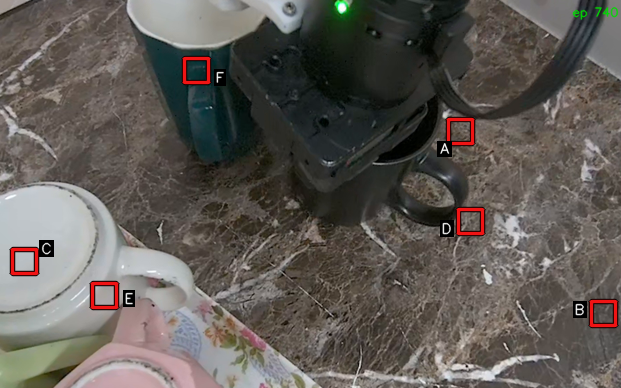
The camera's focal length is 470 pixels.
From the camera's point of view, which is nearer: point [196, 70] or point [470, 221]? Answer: Point [196, 70] is nearer.
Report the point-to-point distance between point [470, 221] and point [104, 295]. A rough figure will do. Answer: It comes to 26 cm.
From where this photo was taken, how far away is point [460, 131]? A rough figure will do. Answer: I'd estimate 40 cm.
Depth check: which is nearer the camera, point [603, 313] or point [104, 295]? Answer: Closer: point [104, 295]
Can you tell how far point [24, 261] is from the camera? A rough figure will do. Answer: It's 23 cm away.
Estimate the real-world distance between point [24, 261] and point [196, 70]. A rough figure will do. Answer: Approximately 13 cm.
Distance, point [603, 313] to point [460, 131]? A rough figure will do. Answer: About 17 cm apart.
